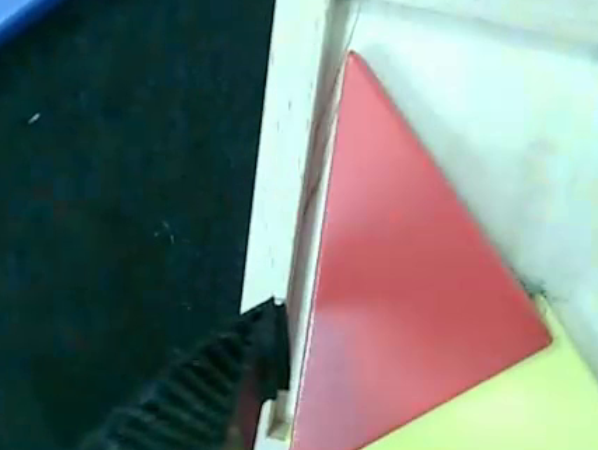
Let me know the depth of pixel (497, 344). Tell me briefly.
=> 5.4 inches or so.
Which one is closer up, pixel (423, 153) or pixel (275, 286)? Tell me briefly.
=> Pixel (423, 153).
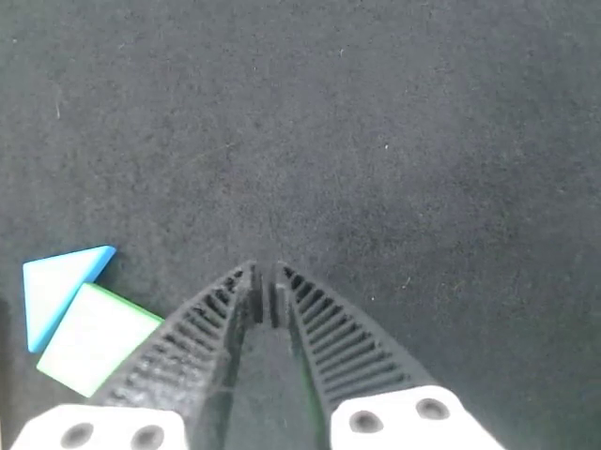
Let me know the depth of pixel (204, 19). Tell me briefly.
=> 7.5 inches or so.
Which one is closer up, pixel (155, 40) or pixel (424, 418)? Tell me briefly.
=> Pixel (424, 418).
